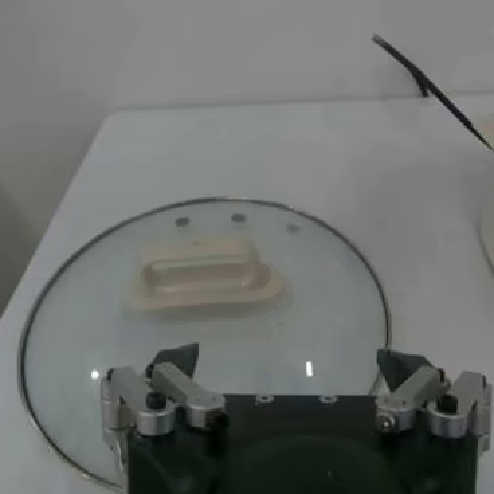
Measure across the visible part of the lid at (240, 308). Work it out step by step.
Physical size ≈ 28.4 cm
Endpoints: (20, 388), (366, 263)
Apparent size = √((366 - 20)² + (388 - 263)²) = 368 px
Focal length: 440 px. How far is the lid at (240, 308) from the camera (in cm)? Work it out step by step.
Distance = focal length × physical size / apparent size = 440 × 28.4 / 368 = 34.0 cm
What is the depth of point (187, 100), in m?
0.621
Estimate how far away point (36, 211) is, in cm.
71.9
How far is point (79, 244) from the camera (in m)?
0.421
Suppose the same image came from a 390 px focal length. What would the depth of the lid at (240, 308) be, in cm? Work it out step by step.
Distance = focal length × physical size / apparent size = 390 × 28.4 / 368 = 30.1 cm
